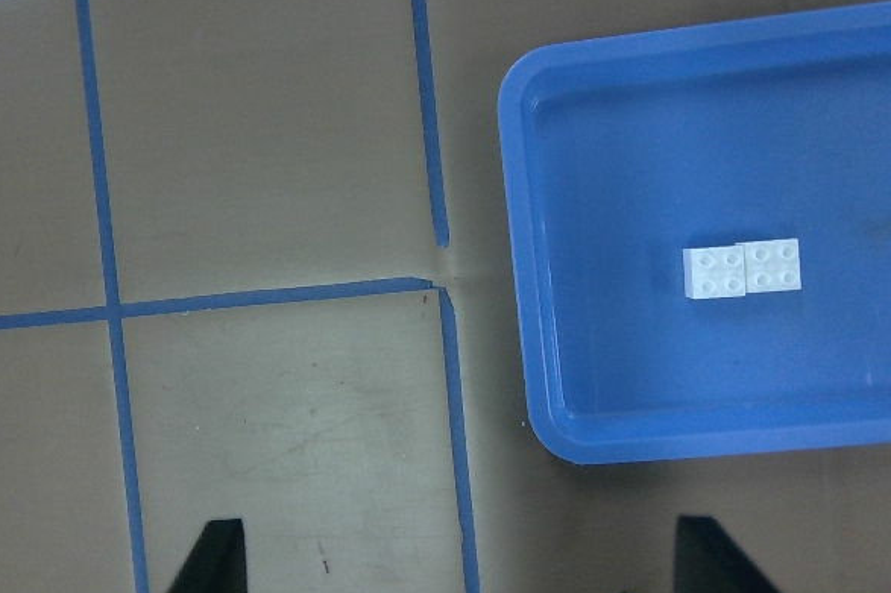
The white block @ <714, 269>: offset from the fingertips, in the hand frame? Reply in plain English. -> Head 0.175 metres right, 0.028 metres up and 0.285 metres forward.
